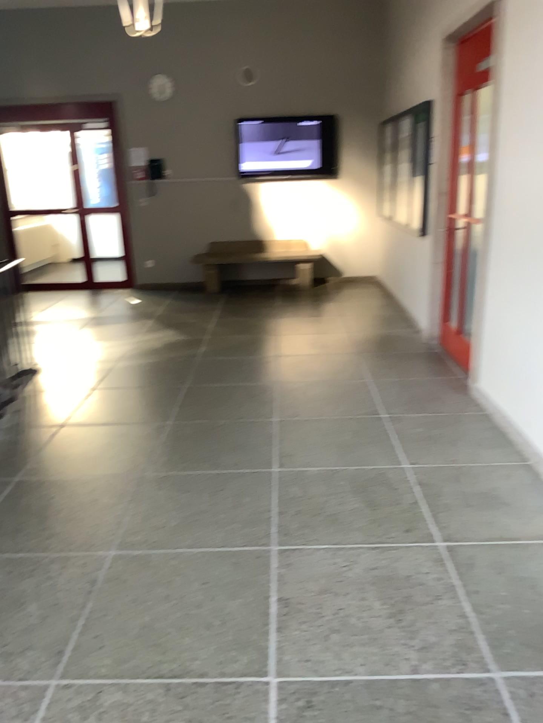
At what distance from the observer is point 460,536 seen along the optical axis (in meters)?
2.52

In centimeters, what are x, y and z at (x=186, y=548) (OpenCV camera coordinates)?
(-36, 80, 252)

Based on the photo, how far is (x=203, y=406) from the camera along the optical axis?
4.01 metres

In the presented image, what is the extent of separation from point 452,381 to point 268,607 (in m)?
2.67

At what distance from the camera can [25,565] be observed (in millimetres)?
2463

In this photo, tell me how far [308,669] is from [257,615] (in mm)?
296

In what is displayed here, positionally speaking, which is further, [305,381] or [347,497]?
[305,381]

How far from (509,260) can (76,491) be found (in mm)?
2665

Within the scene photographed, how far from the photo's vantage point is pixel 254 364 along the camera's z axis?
4785 millimetres

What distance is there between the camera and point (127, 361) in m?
4.97

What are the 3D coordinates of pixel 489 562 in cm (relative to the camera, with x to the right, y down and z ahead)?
(85, 80, 235)

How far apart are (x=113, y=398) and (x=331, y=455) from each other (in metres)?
1.73

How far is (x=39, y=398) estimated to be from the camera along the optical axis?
168 inches

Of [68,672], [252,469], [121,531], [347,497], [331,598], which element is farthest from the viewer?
[252,469]

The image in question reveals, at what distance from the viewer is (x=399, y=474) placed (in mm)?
3045

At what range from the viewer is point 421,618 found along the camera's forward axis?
82.0 inches

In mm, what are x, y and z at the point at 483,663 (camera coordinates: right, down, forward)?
(665, 961, 1889)

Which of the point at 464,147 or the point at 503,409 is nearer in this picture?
the point at 503,409

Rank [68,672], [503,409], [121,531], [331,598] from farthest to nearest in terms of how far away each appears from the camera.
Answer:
[503,409] > [121,531] > [331,598] > [68,672]

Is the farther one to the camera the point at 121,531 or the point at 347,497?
the point at 347,497

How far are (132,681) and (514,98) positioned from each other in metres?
3.31

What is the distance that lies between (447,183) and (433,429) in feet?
7.33

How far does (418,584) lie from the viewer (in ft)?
7.37
